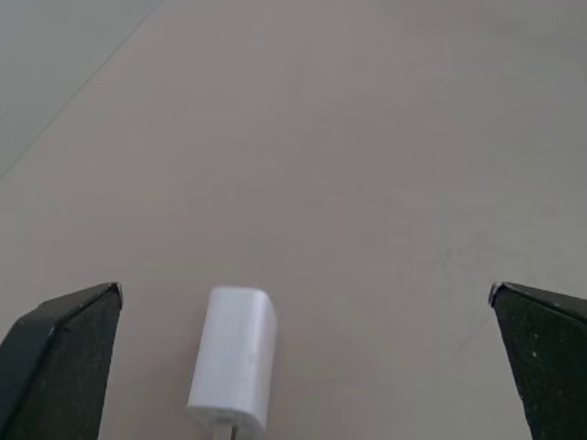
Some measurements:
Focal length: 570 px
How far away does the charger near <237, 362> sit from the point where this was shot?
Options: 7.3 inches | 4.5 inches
7.3 inches
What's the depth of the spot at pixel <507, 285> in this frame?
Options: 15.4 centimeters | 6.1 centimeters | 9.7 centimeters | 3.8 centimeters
9.7 centimeters
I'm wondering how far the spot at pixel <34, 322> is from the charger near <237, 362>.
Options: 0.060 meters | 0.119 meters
0.119 meters
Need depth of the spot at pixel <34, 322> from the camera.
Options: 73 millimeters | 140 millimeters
73 millimeters
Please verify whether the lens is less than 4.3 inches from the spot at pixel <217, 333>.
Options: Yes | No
No
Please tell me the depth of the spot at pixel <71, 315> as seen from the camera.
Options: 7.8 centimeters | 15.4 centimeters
7.8 centimeters
